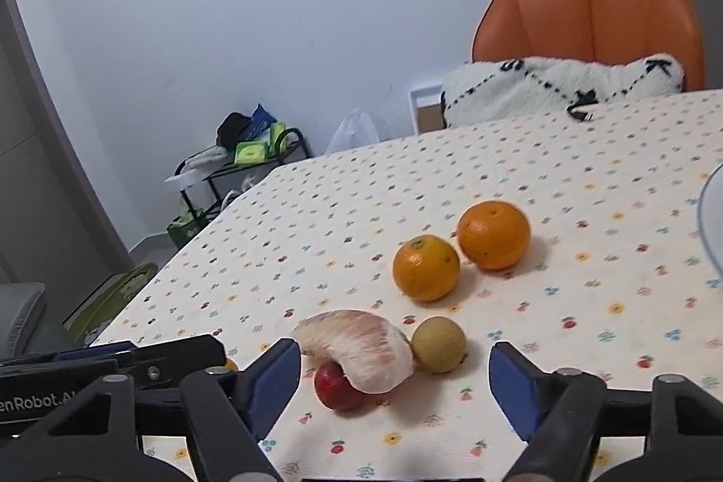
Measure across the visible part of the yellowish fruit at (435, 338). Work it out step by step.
True span ≈ 2.7 cm
Endpoints: (426, 320), (451, 370)
Span in pixels = sqrt((451 - 426)^2 + (370 - 320)^2) = 56 px
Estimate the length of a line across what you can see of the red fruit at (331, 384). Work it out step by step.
True span ≈ 2.6 cm
Endpoints: (317, 369), (354, 410)
Span in pixels = sqrt((354 - 317)^2 + (410 - 369)^2) = 55 px
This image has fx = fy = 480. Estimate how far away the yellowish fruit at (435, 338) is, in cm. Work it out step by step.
Distance = focal length * true span / span in pixels = 480 * 2.7 / 56 = 23.1 cm
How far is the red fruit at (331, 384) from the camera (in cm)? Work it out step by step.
Distance = focal length * true span / span in pixels = 480 * 2.6 / 55 = 22.7 cm
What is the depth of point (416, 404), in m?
0.211
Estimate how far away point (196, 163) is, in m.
1.987
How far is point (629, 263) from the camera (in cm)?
24.5
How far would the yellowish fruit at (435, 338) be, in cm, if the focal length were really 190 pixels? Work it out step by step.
Distance = focal length * true span / span in pixels = 190 * 2.7 / 56 = 9.2 cm
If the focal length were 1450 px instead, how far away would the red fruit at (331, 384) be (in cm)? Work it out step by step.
Distance = focal length * true span / span in pixels = 1450 * 2.6 / 55 = 68.5 cm
